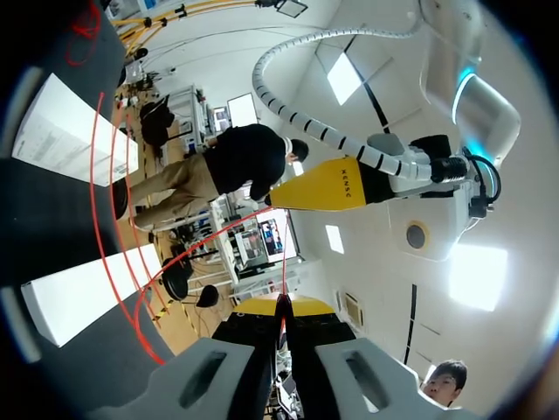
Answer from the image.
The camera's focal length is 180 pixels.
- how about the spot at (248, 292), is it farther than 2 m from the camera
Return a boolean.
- true
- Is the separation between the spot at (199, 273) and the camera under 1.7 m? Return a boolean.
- false
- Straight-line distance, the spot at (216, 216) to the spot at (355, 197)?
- It comes to 1.81 m.
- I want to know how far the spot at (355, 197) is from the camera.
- Roughly 0.09 m from the viewpoint.
